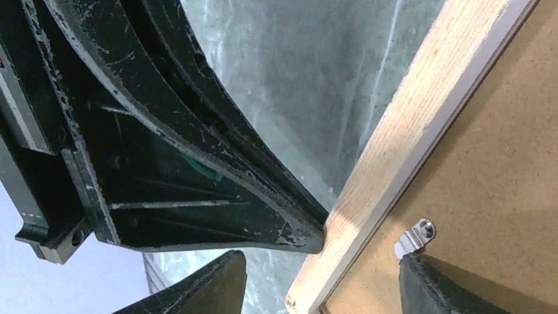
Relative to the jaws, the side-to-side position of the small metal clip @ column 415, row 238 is 3.1 centimetres right.
